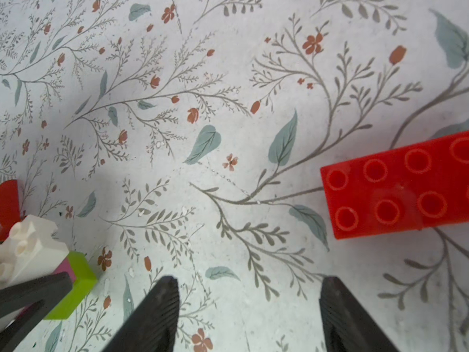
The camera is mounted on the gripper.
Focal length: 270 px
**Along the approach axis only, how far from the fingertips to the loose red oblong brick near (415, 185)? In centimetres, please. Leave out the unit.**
2.7

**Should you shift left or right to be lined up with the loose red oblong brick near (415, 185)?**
right

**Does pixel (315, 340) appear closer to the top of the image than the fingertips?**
no

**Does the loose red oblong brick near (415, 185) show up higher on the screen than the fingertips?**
yes

